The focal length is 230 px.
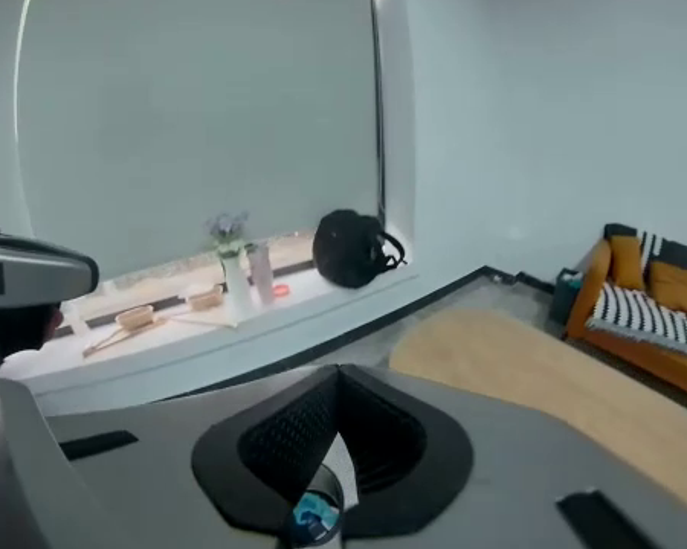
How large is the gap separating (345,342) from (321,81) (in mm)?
1333

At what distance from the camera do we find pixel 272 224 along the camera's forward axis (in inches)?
41.20

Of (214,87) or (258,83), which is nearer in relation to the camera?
(214,87)

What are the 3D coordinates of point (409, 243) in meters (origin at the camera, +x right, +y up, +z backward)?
(0.371, 0.171, -1.251)

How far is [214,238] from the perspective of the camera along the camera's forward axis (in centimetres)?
80.8

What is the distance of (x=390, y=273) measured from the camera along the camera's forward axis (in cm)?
121.1

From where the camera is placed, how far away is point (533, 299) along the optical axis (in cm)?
144.0

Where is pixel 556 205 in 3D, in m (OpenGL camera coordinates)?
(1.473, 0.449, -1.213)

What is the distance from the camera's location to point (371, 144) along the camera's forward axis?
1.14 metres

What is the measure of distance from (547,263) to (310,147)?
1804 mm

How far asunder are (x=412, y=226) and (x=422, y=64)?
2.741ft

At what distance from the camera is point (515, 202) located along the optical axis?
1.47 metres

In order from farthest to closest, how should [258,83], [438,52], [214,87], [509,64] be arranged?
[509,64] → [438,52] → [258,83] → [214,87]

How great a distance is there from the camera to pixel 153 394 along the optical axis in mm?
785

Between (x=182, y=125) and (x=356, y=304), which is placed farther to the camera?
(x=356, y=304)

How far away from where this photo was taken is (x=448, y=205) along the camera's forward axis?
125.8 centimetres

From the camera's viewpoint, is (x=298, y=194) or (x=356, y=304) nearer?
(x=298, y=194)

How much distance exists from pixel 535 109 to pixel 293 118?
63.24 inches

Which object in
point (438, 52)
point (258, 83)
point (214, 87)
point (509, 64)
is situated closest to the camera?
point (214, 87)

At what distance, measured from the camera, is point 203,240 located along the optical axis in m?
0.90

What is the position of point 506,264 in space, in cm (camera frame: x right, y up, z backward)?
(135.3, 6.2, -169.4)

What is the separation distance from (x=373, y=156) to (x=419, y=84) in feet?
1.46

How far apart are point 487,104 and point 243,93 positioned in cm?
147.3
